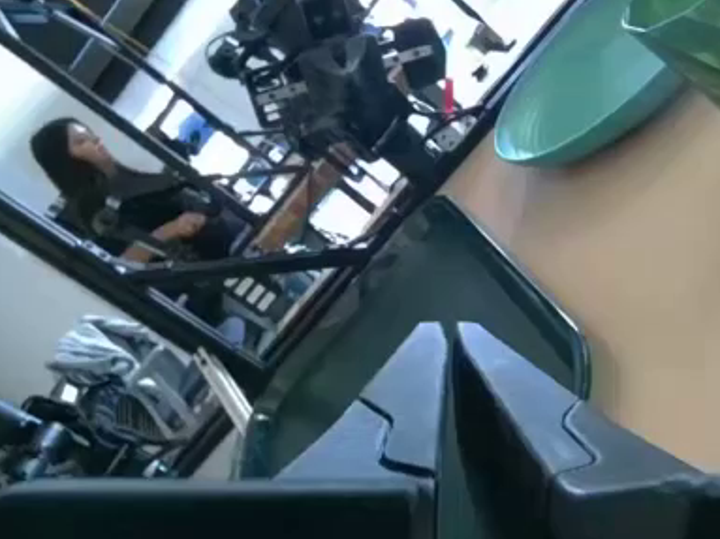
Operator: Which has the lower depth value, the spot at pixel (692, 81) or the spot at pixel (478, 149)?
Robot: spot at pixel (692, 81)
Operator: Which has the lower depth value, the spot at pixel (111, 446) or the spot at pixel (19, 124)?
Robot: spot at pixel (111, 446)
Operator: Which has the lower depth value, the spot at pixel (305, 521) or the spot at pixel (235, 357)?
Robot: spot at pixel (305, 521)
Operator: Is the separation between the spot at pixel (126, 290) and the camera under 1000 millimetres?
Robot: yep
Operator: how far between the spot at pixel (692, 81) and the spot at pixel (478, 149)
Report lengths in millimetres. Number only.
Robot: 428
